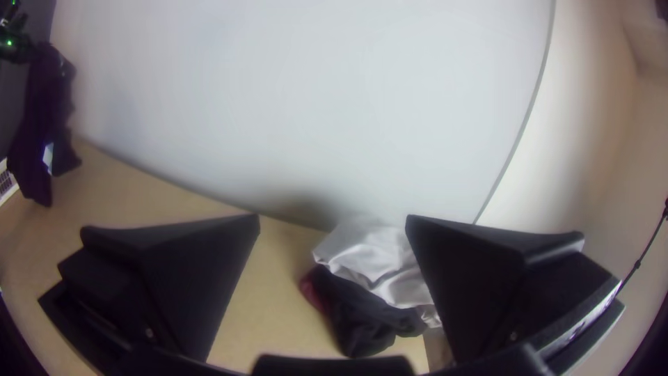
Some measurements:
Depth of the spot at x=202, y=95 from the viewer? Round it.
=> 23 in
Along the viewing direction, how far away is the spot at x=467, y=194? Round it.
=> 27 in
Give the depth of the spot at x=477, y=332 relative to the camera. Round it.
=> 2 in
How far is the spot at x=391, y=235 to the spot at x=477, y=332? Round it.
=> 16 in
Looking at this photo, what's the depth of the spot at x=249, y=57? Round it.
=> 22 in
